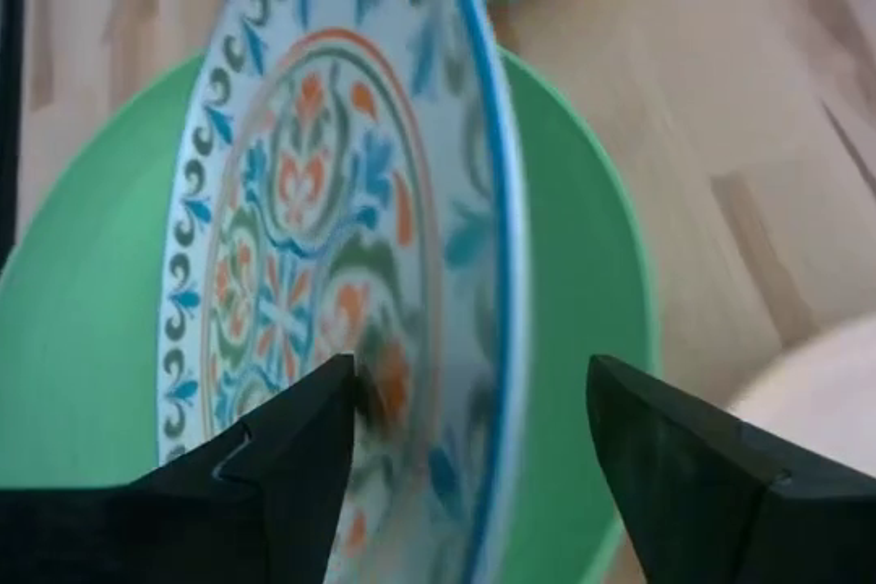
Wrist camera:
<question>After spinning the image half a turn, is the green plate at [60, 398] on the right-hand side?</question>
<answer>yes</answer>
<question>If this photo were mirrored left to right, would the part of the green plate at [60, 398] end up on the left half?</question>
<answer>no</answer>
